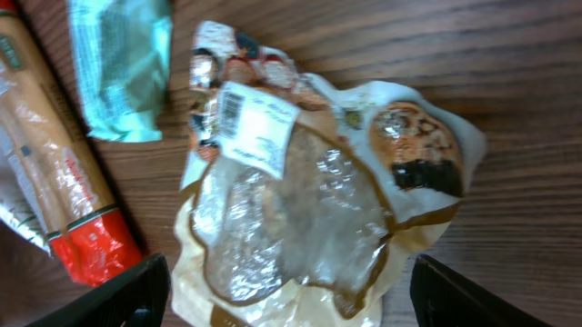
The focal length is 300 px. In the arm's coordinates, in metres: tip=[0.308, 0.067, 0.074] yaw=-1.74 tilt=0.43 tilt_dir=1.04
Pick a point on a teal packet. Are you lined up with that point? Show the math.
Teal packet: at (120, 28)
Going straight down, the gripper lands at: (329, 211)
Gap right in the picture: about -0.135 m
Gap up in the picture: about 0.088 m
Picture right, in the arm's axes = (cos(yaw), sin(yaw)) = (cos(-1.74), sin(-1.74)) = (-0.168, -0.986)
Picture up, in the arm's axes = (-sin(yaw), cos(yaw)) = (0.986, -0.168)
Move = gap right * picture right + gap up * picture up = -0.135 * (-0.168, -0.986) + 0.088 * (0.986, -0.168) = (0.109, 0.118) m
Target = tip + move = (0.308, 0.067) + (0.109, 0.118) = (0.417, 0.185) m
Length of the move = sqrt(0.109^2 + 0.118^2) = 0.161 m
Lined up (within 0.02 m)? 0.161 >= 0.02, so no
